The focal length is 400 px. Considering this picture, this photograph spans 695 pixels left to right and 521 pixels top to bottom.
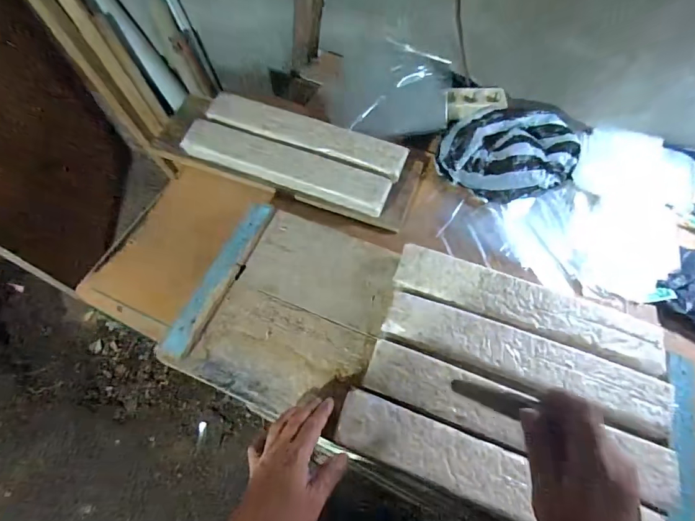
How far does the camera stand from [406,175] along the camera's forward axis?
72.7 cm

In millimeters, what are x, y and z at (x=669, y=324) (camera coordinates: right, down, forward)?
(508, 100, 626)

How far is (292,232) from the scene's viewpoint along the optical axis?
0.645 m

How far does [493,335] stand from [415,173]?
33.9cm

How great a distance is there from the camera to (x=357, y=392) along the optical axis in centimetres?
49.5

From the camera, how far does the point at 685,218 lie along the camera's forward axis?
712mm

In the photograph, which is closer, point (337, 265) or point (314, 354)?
point (314, 354)

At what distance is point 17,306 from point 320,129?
161.3 cm

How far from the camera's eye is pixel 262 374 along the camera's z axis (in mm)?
537

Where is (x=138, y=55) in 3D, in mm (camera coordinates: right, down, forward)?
(-632, -621, 1201)

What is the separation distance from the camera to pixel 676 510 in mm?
448

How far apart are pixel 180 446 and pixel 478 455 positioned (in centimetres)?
112.3

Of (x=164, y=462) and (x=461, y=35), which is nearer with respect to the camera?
(x=461, y=35)

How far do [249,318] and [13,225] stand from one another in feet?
4.396

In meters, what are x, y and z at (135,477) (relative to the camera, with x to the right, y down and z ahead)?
(-0.676, 0.691, 1.265)

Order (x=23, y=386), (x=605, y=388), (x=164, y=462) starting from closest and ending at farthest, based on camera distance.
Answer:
(x=605, y=388) < (x=164, y=462) < (x=23, y=386)

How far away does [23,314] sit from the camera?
5.246ft

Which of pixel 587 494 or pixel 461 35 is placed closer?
pixel 587 494

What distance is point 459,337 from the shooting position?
52.8 cm

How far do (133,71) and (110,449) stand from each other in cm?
122.4

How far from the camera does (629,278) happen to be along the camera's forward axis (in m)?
0.649

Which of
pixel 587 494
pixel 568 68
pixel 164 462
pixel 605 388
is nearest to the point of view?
pixel 587 494

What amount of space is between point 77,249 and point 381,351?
1.650 meters
